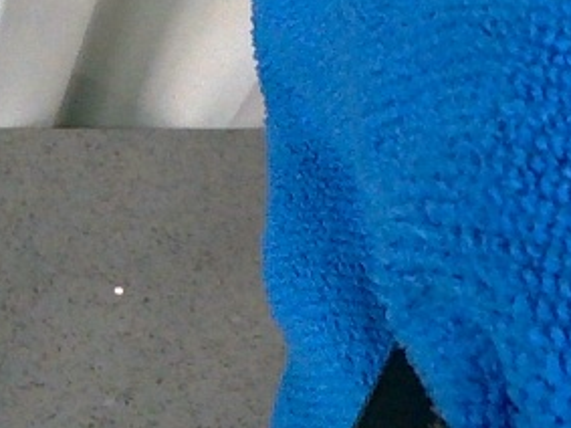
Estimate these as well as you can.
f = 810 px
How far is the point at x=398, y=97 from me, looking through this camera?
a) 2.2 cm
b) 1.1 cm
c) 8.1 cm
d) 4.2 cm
c
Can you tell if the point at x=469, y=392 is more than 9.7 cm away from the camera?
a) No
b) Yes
a
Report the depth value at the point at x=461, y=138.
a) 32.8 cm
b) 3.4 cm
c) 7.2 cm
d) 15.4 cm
c
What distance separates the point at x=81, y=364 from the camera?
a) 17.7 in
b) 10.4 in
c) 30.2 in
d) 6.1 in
a
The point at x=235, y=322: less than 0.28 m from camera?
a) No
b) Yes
a
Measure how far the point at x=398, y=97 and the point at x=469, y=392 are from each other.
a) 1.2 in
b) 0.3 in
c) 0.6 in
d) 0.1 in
a
